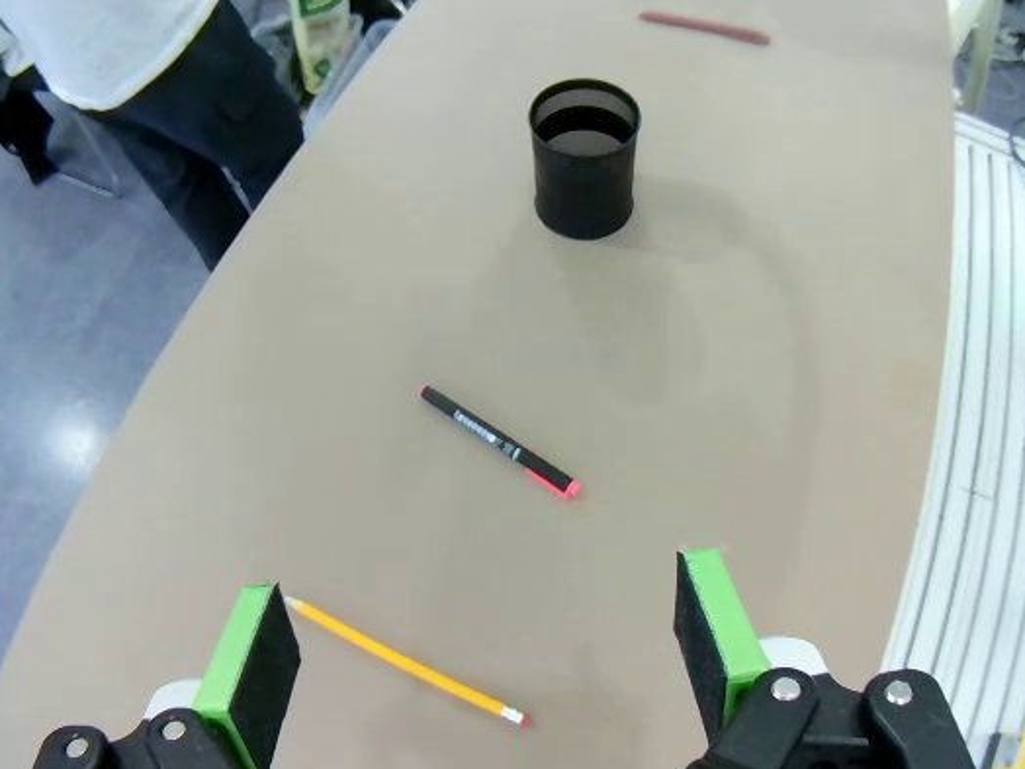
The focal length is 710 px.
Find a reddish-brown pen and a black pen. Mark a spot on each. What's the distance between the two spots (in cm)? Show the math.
Reddish-brown pen: pixel (732, 32), depth ≈ 65.0 cm
Black pen: pixel (540, 470), depth ≈ 47.8 cm
Offset in the image plane ≈ 48.7 cm
Depth offset = 65.0 - 47.8 = 17.2 cm
Distance = sqrt(offset in the image plane^2 + depth offset^2) = sqrt(48.7^2 + 17.2^2) = 51.6 cm
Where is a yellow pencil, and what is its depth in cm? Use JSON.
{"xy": [515, 715], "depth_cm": 41.2}
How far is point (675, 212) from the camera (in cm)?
56.3
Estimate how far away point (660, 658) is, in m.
0.421
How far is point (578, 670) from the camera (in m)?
0.426
